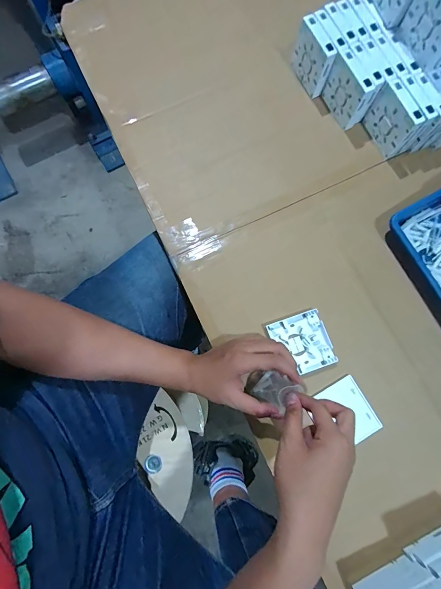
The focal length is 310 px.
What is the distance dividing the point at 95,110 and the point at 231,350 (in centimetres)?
136.1

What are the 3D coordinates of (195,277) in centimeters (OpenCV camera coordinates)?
(-4.1, -2.7, 50.3)

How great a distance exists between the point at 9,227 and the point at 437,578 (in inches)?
63.71

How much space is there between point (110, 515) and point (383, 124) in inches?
28.03

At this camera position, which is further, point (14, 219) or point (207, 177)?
point (14, 219)

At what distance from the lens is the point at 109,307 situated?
456 mm

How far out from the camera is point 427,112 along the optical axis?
1.547ft

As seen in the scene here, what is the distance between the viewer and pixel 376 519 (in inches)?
16.87

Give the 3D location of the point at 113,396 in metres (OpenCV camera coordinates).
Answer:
(-0.148, 0.140, 0.422)

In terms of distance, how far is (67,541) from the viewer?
0.33m

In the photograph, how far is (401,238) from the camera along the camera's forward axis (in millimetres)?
503

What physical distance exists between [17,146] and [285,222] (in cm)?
150.6

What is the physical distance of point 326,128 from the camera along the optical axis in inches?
22.45

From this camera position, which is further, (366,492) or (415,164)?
(415,164)

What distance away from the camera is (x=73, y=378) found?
1.305 feet

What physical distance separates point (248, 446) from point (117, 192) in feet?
3.68

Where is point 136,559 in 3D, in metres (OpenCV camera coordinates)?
(-0.102, 0.323, 0.376)

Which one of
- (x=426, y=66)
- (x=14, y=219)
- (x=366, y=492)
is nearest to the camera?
(x=366, y=492)

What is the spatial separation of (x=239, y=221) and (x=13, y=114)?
1.25 metres

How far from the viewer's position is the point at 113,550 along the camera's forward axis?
36.5 cm

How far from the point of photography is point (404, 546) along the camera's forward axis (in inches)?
16.53

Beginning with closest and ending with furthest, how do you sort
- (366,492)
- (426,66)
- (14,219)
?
1. (366,492)
2. (426,66)
3. (14,219)
